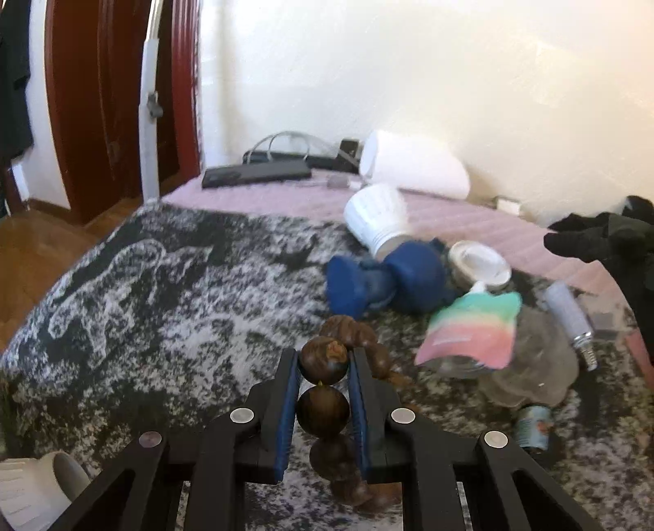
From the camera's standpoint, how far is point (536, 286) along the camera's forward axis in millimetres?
276

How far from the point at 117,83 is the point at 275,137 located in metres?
1.12

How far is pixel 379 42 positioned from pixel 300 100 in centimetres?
18.4

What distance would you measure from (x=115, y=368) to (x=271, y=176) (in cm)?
33.3

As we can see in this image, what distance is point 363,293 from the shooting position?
20.5 centimetres

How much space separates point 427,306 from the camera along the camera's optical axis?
22.8cm

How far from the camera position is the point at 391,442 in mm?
66

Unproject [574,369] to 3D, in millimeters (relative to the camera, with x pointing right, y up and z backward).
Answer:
(195, -74, -176)

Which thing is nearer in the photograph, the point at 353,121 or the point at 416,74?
the point at 416,74

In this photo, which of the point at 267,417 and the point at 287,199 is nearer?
the point at 267,417

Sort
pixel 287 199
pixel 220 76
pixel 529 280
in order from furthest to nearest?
pixel 220 76 > pixel 287 199 > pixel 529 280

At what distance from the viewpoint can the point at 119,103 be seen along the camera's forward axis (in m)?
1.00

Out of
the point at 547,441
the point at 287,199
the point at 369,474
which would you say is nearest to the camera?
the point at 369,474

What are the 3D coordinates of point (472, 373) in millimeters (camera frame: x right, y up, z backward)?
(101, -67, -189)

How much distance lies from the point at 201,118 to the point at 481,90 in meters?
0.58

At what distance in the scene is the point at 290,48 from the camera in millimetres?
445

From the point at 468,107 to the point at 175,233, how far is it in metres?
0.47

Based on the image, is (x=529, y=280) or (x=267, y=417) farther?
(x=529, y=280)

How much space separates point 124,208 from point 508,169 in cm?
153.9

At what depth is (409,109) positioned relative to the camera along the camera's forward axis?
45.2 centimetres

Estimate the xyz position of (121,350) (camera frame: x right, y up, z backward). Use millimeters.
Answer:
(-158, -56, -191)

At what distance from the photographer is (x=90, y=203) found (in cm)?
113.9

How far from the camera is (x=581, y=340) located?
0.20 metres
